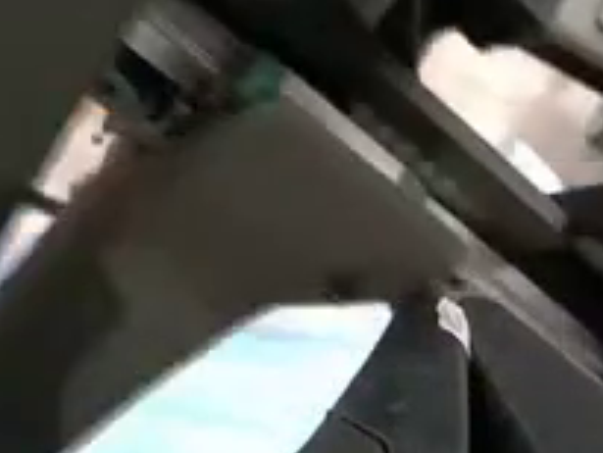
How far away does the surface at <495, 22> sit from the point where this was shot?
11.5 centimetres
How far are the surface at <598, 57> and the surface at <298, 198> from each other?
84.5 centimetres
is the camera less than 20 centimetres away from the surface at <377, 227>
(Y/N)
Y
